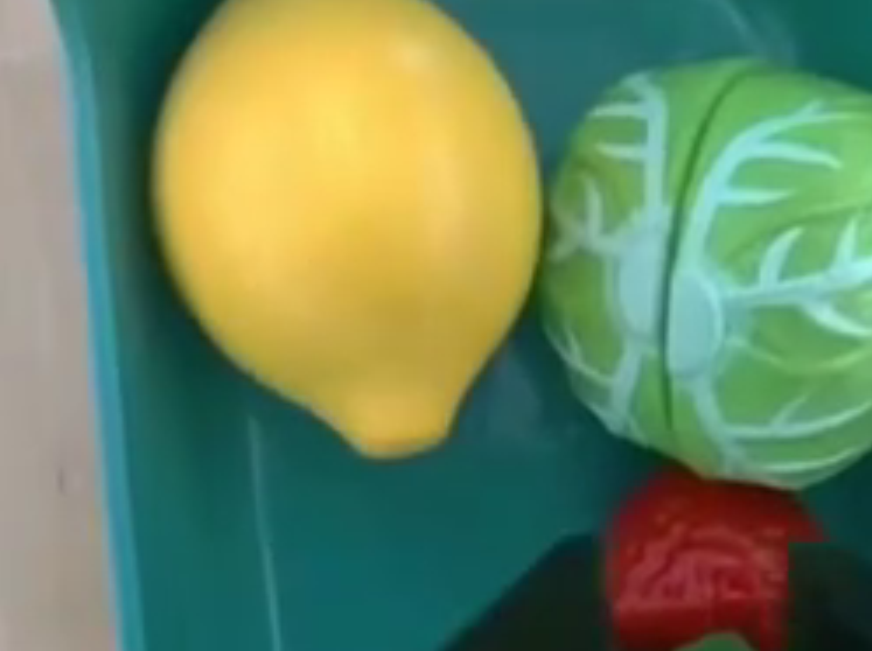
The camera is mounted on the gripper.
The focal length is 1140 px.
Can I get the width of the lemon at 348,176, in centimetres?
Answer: About 4.1cm, judging by the image.
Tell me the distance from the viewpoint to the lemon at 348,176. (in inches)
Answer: Close to 4.2in.
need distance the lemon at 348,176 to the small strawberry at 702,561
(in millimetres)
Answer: Somewhere around 59mm.
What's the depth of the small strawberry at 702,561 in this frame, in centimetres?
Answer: I'd say 13.1cm.
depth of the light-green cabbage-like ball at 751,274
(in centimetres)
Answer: 11.6cm, roughly.
